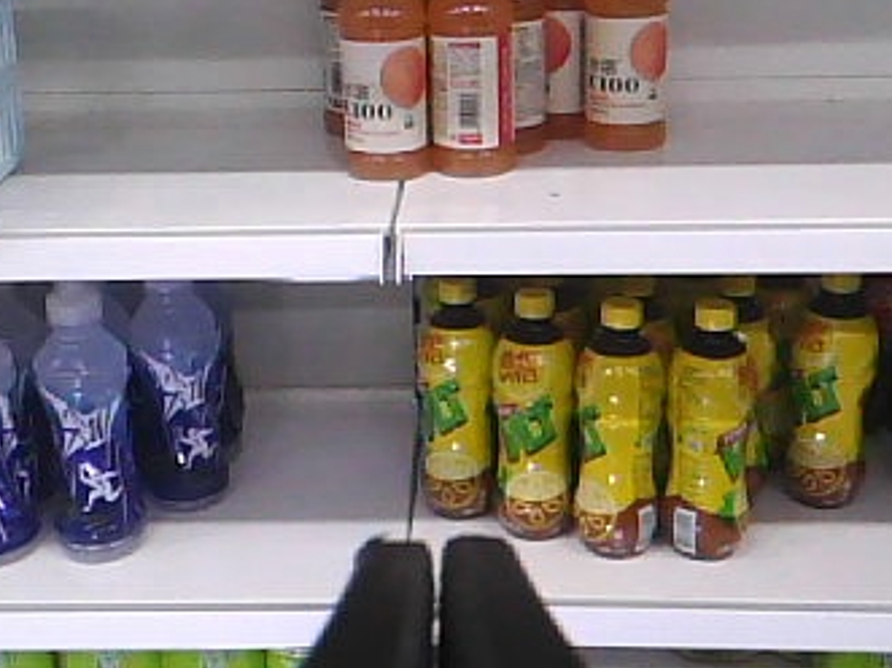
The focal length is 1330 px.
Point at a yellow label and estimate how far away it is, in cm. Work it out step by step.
Pixel: (831, 351)
Opposite edges: (792, 391), (862, 394)
Size in the image = sqrt((862 - 792)^2 + (394 - 391)^2) = 70 px
Physical size: about 5.4 cm
Depth = focal length * physical size / size in the image = 1330 * 5.4 / 70 = 102.6 cm
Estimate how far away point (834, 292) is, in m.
1.046
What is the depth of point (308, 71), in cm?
119.6
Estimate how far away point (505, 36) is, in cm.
95.6
